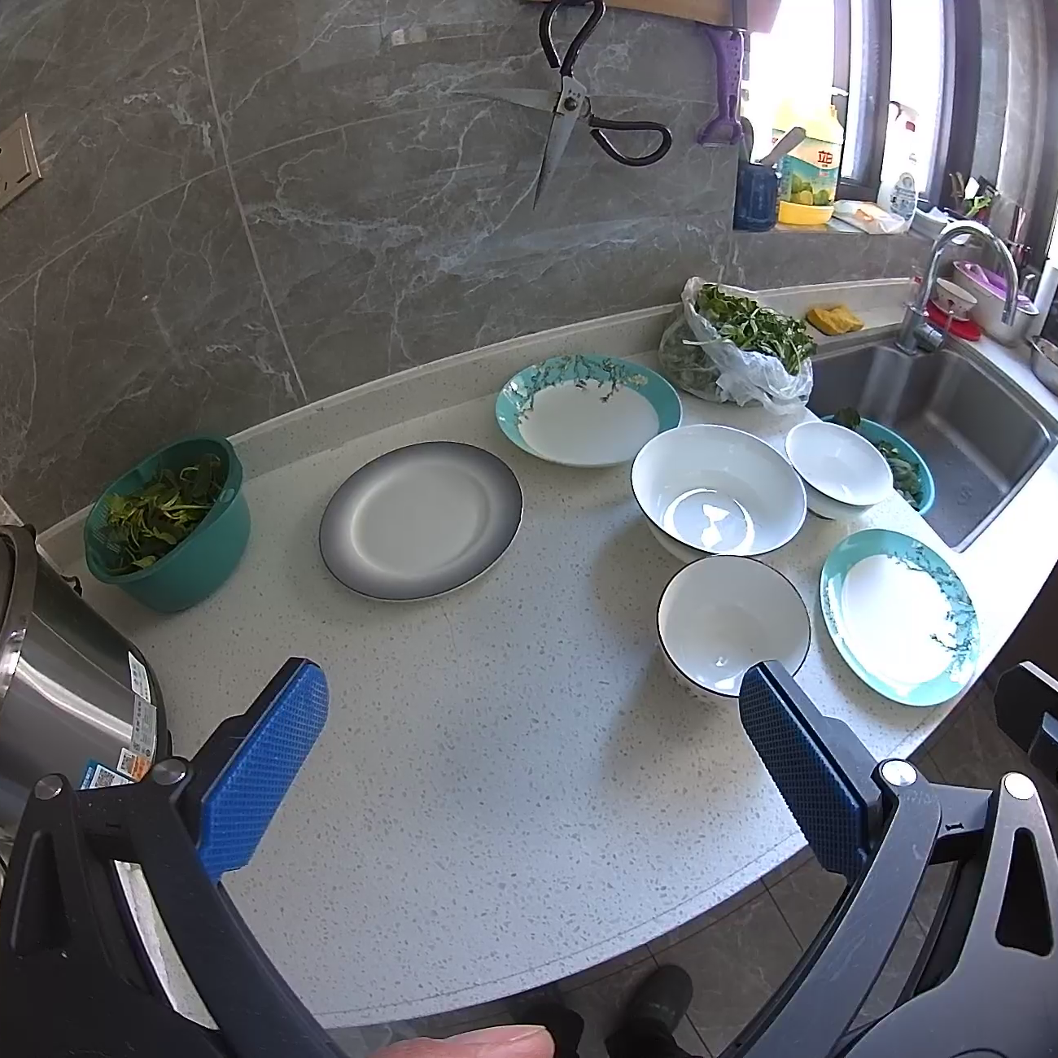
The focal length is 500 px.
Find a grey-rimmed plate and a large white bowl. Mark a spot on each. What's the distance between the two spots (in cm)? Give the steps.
Grey-rimmed plate: at (422, 523), depth ≈ 47.1 cm
Large white bowl: at (719, 491), depth ≈ 47.0 cm
Offset across the image ≈ 29.0 cm
Depth offset = 47.1 - 47.0 = 0.1 cm
Total distance = √(offset across the image² + depth offset²) = √(29.0² + 0.1²) = 29.0 cm
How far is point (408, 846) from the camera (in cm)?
28.4
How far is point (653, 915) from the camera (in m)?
0.24
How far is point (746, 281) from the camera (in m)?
0.64
